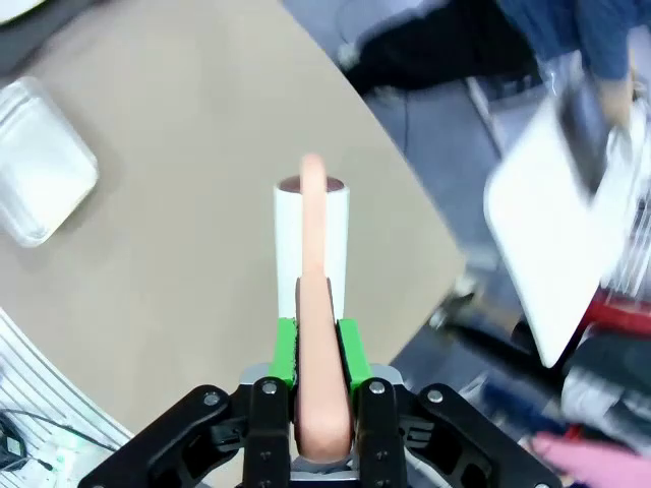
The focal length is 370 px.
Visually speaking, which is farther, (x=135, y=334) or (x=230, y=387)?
(x=230, y=387)

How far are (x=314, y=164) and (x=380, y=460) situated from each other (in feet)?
0.473

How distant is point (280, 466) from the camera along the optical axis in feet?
0.247

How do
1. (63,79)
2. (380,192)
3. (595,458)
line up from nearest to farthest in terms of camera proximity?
1. (63,79)
2. (380,192)
3. (595,458)

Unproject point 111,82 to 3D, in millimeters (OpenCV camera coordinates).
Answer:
(-282, -218, 389)

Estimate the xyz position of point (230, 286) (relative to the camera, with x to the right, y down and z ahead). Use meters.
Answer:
(-0.130, 0.048, 0.483)

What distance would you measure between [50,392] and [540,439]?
1.418 metres

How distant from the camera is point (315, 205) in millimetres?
180

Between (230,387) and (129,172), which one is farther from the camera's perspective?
(230,387)

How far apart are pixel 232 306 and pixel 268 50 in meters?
0.367

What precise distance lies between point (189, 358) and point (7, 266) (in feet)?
0.936

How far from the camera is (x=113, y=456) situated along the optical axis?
0.234ft

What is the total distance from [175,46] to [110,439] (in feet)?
2.213

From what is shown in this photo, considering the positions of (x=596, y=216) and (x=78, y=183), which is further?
(x=596, y=216)

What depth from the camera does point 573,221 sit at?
33.57 inches

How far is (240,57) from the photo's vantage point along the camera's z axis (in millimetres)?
458

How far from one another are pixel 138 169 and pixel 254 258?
19.6 centimetres

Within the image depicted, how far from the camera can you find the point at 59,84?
1.172 feet

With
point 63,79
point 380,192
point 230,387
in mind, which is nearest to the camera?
point 63,79

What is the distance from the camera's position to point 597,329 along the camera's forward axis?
1012 millimetres

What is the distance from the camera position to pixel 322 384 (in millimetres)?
112

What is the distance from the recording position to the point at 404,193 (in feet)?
1.930

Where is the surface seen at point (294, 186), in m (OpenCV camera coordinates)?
(-0.019, -0.036, 0.207)
